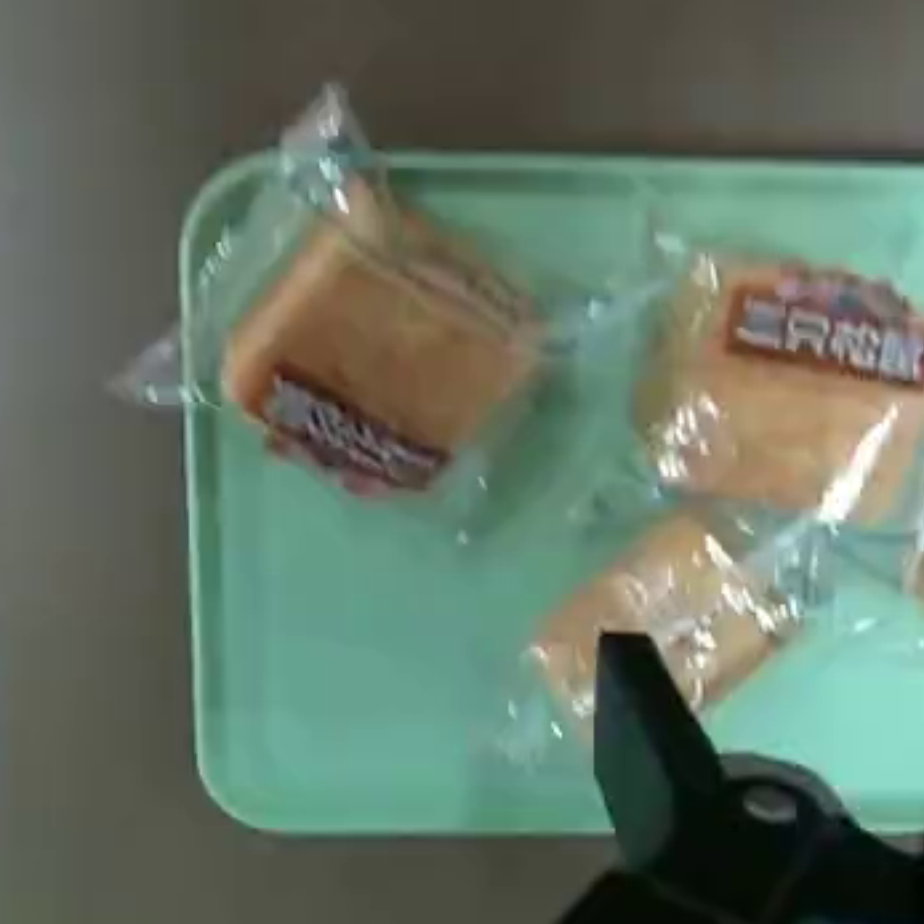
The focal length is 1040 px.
direction to move the bread pack located at (794,382) to reach the green tray located at (358,640), left or right: left
Along the image's vertical axis, the green tray located at (358,640) is displaced from the bread pack located at (794,382) in this direction: down.
